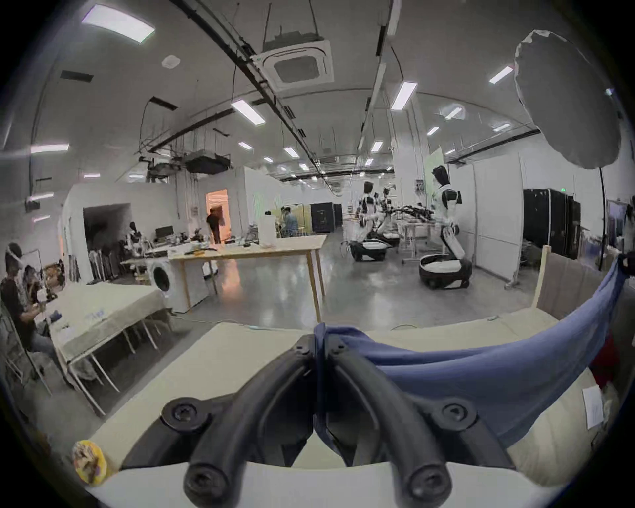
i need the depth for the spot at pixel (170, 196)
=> 568 cm.
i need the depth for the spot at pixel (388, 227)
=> 471 cm.
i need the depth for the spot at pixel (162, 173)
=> 502 cm.
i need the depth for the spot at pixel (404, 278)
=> 261 cm.
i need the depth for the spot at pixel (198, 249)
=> 194 cm.
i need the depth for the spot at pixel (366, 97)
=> 482 cm.
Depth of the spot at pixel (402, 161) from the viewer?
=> 483 cm.
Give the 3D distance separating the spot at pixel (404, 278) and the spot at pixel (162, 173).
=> 821 cm.
